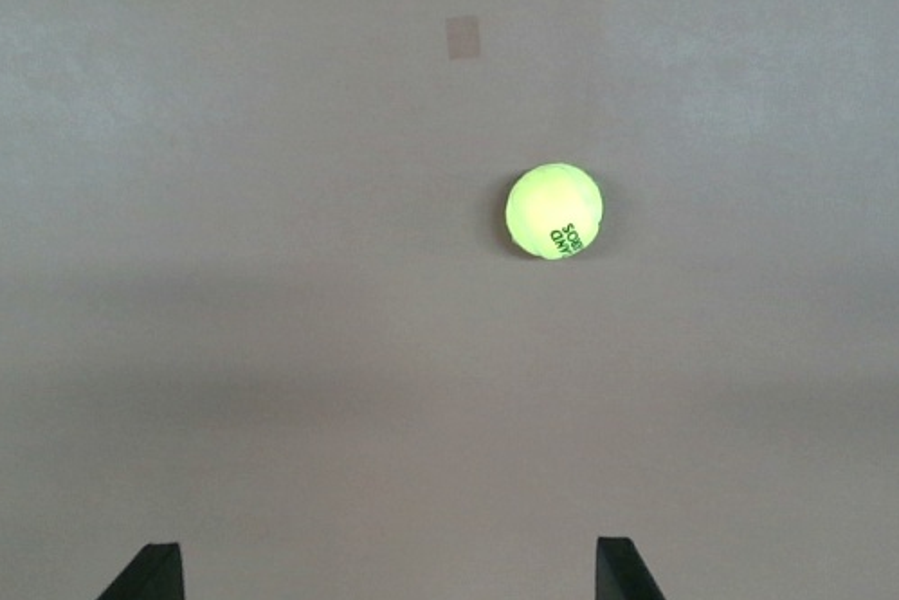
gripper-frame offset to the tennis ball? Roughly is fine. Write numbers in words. nine centimetres to the right, then nine centimetres up, then thirty-three centimetres forward
